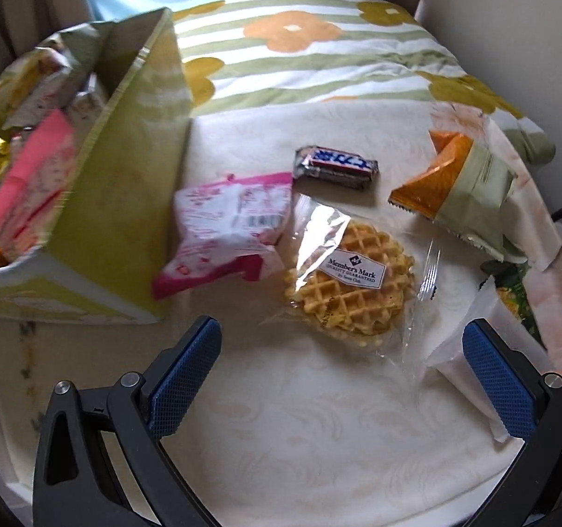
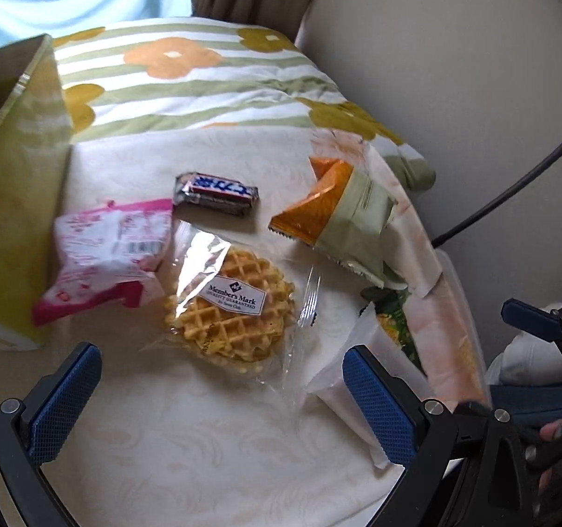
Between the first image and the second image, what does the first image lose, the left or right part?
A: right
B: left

A

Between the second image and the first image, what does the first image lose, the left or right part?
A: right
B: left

A

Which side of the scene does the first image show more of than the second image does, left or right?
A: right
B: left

B

